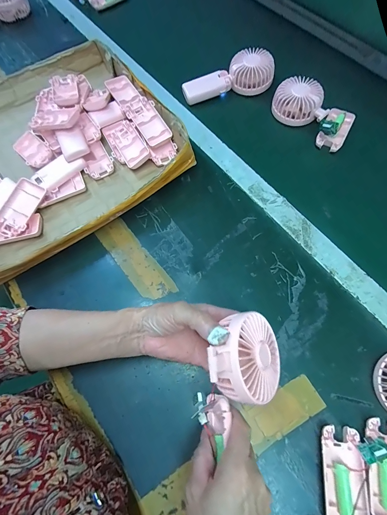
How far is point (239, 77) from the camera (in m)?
0.50
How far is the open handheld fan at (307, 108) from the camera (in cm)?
48.5
